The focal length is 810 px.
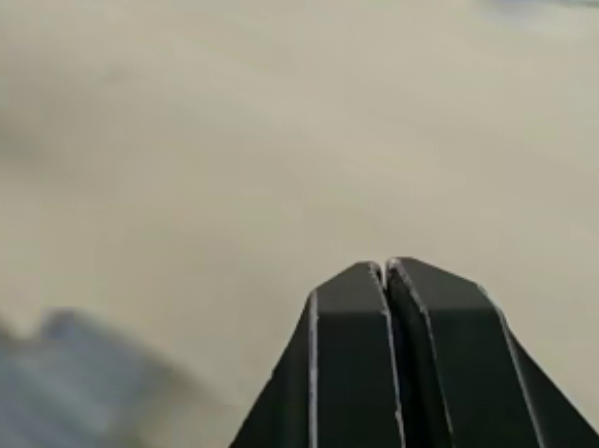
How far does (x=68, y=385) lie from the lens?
9.48 inches

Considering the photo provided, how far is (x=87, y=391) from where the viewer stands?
23.9 cm

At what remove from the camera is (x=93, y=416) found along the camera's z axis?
0.761ft

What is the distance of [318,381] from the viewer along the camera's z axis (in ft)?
0.228

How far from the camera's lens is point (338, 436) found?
64 millimetres

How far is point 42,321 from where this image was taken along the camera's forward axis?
0.883ft

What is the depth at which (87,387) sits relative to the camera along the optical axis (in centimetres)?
24.0

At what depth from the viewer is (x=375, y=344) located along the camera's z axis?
2.89 inches
